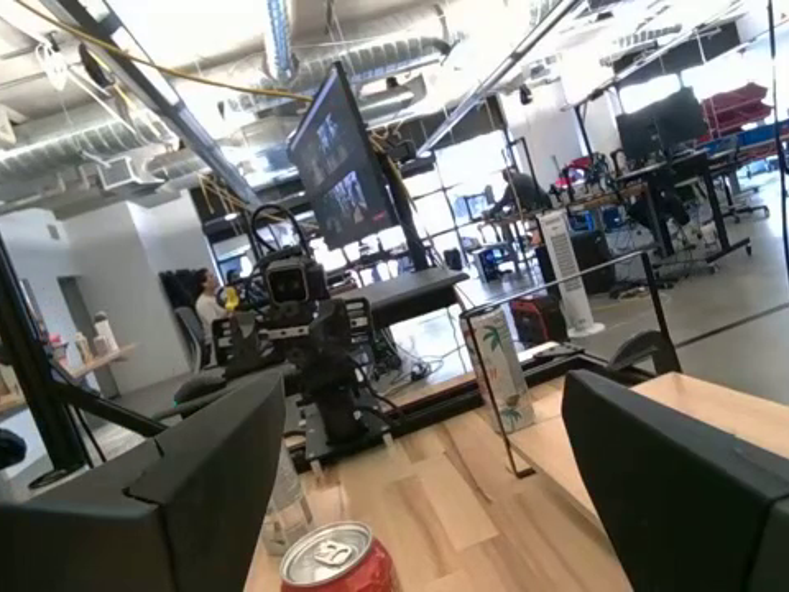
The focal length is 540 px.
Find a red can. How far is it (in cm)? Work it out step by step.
Location: (339, 559)
Endpoints: (285, 556), (390, 556)
Span in pixels = 390 − 285 = 105 px
True span ≈ 6.0 cm
Distance = focal length × true span / span in pixels = 540 × 6.0 / 105 = 30.9 cm
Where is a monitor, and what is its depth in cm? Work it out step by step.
Location: (331, 153)
Endpoints: (312, 102), (364, 237)
Span in pixels = √((364 − 312)² + (237 − 102)²) = 145 px
True span ≈ 35.3 cm
Distance = focal length × true span / span in pixels = 540 × 35.3 / 145 = 131.5 cm
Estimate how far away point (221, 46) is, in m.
3.807
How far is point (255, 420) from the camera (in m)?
0.087
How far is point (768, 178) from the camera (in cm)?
527.1
